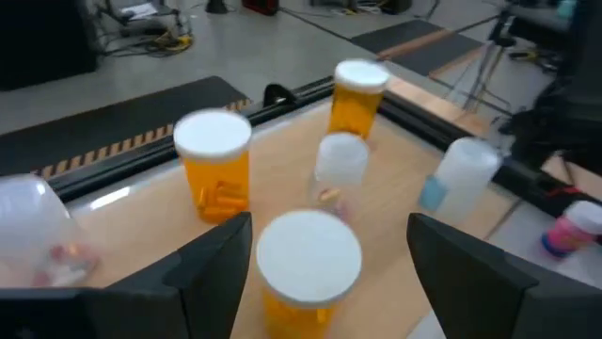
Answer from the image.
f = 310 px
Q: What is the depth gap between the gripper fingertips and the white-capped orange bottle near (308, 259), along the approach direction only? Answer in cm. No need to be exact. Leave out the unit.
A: 1
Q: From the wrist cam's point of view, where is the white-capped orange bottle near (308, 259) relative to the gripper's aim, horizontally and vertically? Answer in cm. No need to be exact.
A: 1 to the left, 2 down
